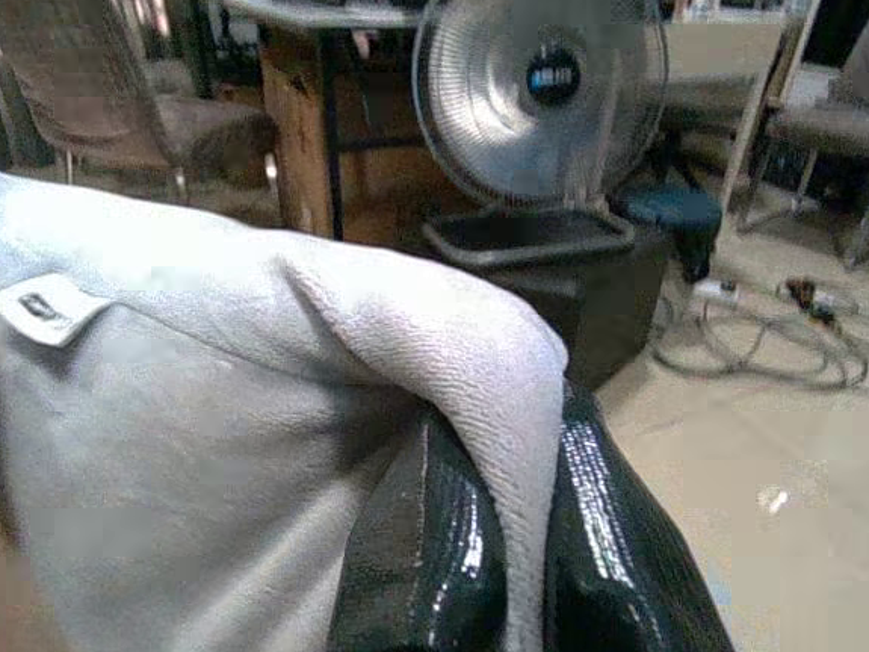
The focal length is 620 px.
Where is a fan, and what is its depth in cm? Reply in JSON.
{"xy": [540, 77], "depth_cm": 98.2}
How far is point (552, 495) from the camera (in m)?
0.064
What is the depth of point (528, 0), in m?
0.977
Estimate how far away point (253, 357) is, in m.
0.104
